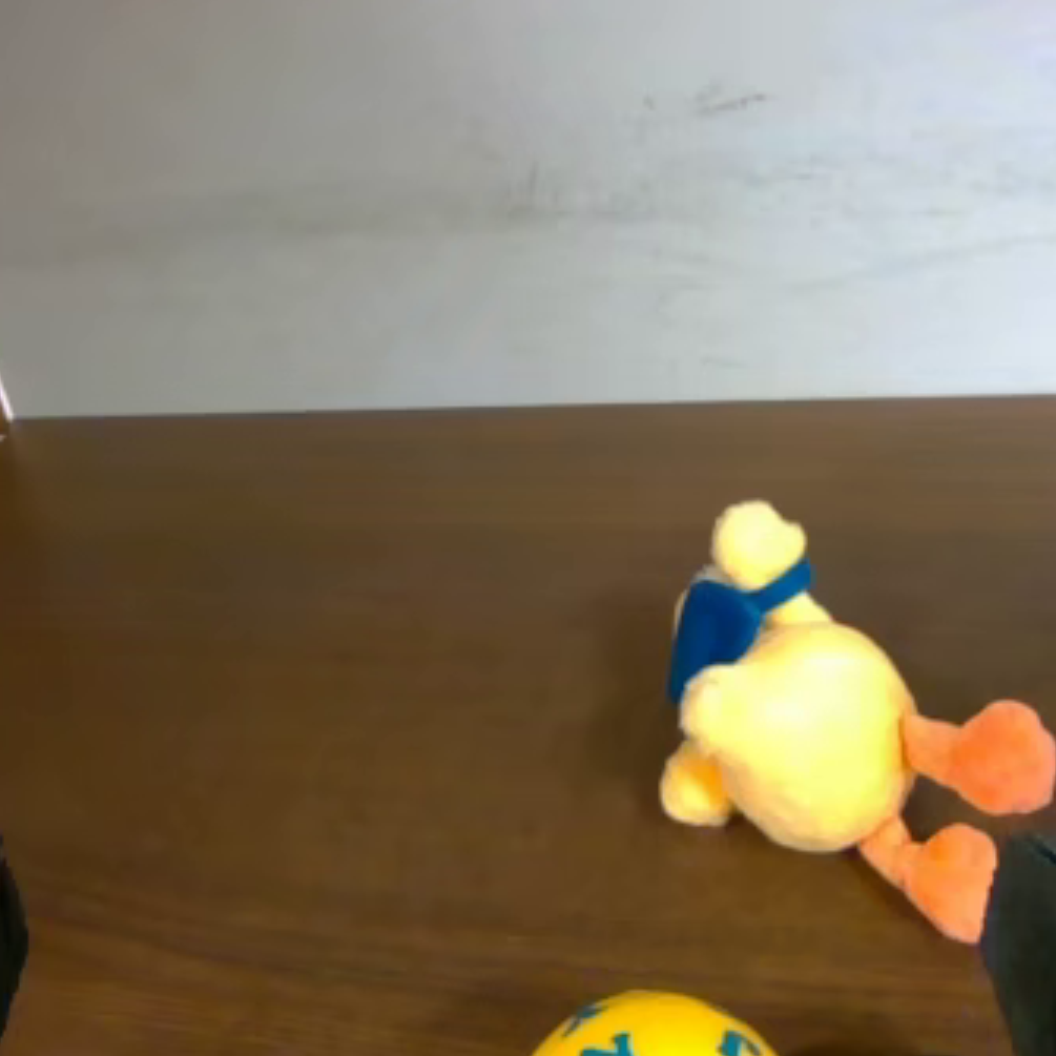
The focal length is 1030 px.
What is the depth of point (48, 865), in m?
0.351
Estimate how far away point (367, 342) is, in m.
0.660
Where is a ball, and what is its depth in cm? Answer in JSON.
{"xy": [650, 1044], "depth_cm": 19.9}
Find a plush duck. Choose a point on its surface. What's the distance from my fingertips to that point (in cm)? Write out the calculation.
Where the fingertips would meet: pixel (502, 891), depth ≈ 9.5 cm
Plush duck: pixel (805, 751), depth ≈ 28.9 cm
Forward = object depth − fingertip depth = 28.9 − 9.5 = 19.4 cm
Right of the fingertips ≈ 8.4 cm
Down from the fingertips ≈ 2.9 cm
Distance = √(forward² + right² + down²) = √(19.4² + 8.4² + 2.9²) = 21.3 cm
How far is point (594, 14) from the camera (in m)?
0.533
